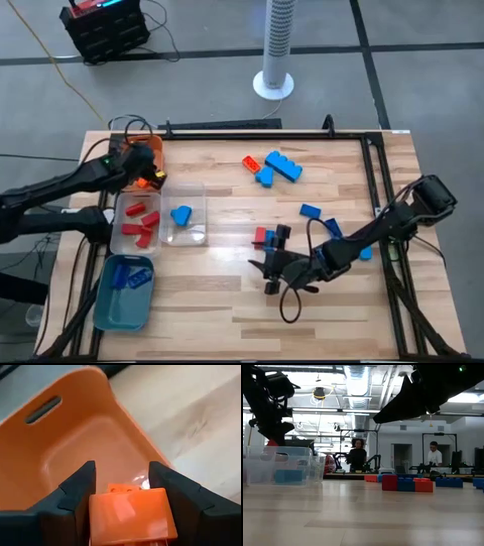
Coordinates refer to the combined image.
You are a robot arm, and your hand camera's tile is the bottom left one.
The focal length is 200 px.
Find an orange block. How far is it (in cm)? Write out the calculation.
Position in the image: (133, 512)
Endpoints: (89, 515), (172, 515)
Apparent size = 172 − 89 = 83 px
Real size ≈ 3.1 cm
Depth = focal length × real size / apparent size = 200 × 3.1 / 83 = 7.5 cm
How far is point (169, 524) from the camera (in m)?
0.07
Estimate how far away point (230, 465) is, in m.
0.20
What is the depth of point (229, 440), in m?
0.20
